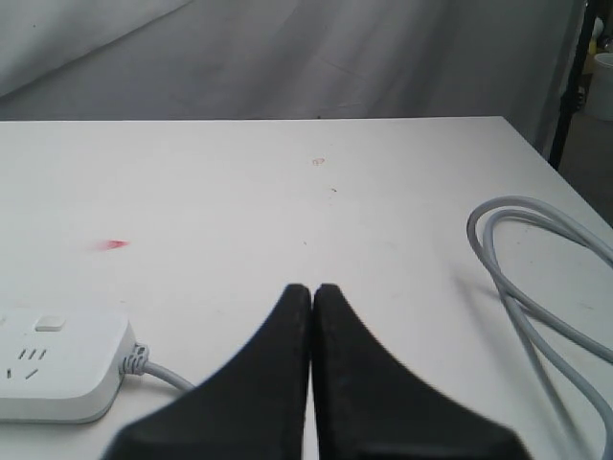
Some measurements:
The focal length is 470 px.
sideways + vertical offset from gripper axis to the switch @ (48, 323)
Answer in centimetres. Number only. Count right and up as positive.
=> -17.0, -10.6
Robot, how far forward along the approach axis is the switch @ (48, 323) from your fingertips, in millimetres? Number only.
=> 171
